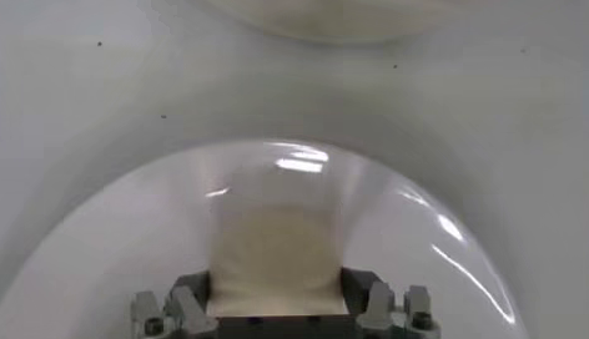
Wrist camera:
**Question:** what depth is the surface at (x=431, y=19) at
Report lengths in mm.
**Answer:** Depth: 295 mm.

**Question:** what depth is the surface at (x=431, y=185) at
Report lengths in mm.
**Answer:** Depth: 279 mm.

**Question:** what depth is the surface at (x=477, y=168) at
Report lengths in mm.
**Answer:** Depth: 286 mm.

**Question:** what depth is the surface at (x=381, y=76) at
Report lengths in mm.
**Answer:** Depth: 284 mm.

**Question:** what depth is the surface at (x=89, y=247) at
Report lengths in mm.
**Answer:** Depth: 220 mm.

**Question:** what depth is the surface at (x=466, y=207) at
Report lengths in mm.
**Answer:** Depth: 281 mm.

